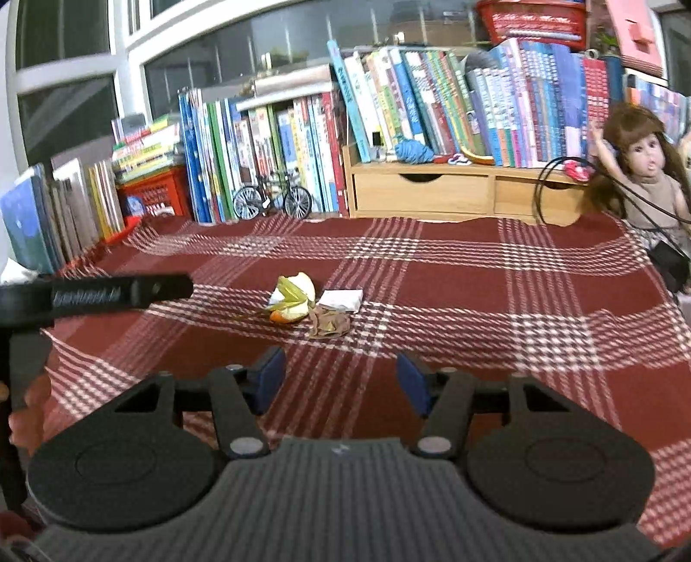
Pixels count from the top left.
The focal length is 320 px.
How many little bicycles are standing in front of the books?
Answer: Just one
What's the distance to the crumpled brown wrapper at [328, 323] from the camera position in millimeters?
Answer: 299 millimetres
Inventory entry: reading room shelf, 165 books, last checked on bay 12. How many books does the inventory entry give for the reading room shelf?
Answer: 165 books
How far away does the plaid tablecloth at [475, 277] sit from the point where this was shot in millimeters?
Answer: 340 millimetres
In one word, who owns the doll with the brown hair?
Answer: Unknown
Of the toy bicycle at [272, 200] and the spot at [342, 299], which is a longer way from the camera?
Answer: the toy bicycle
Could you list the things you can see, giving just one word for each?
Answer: Books, bicycle, doll, tablecloth, basket, drawers, cable, yarn, window, gripper
how much behind the spot at [363, 419] is the books at [268, 143]
(Unit: millimeters)
Answer: 382 millimetres
